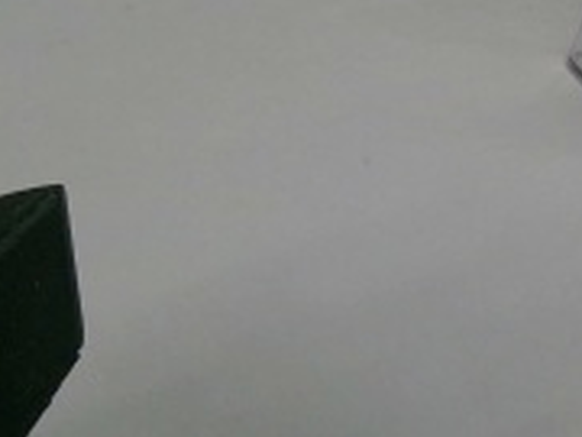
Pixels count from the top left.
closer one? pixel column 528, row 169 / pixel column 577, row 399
pixel column 577, row 399
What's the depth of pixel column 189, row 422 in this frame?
16.3 cm
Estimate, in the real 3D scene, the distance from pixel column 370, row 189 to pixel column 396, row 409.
6.7 cm
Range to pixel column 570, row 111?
22.9 cm
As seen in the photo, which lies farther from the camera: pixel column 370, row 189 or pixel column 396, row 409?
pixel column 370, row 189
